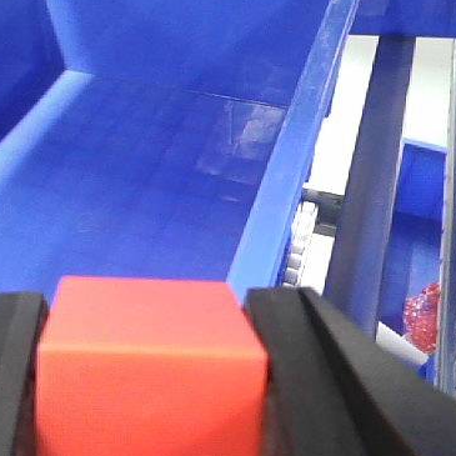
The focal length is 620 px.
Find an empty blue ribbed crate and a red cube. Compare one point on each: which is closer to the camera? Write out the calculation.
Empty blue ribbed crate: at (116, 171), depth ≈ 57.6 cm
Red cube: at (150, 377), depth ≈ 9.1 cm
Comparison: 9.1 < 57.6
Closer to the camera: red cube
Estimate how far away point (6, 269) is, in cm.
49.2
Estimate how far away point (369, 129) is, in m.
0.58
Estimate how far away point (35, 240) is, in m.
0.52
